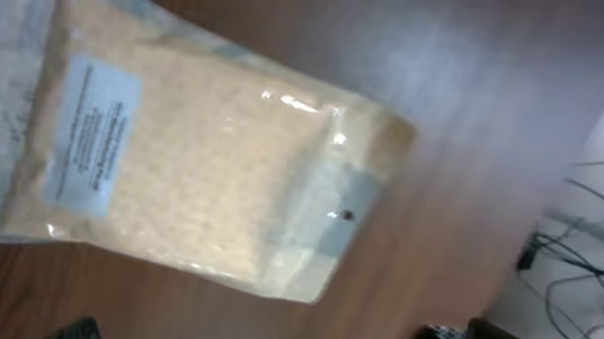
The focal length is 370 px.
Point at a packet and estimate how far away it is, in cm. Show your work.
Position in the image: (192, 159)
Endpoints: (163, 263), (210, 34)
Span in the image = sqrt((210 - 163)^2 + (263 - 34)^2) = 234 px
Actual span ≈ 13.8 cm
Depth = focal length * actual span / span in the image = 370 * 13.8 / 234 = 21.8 cm
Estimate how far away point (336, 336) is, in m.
0.310
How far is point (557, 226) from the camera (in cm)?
128.1
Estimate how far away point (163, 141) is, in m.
0.196
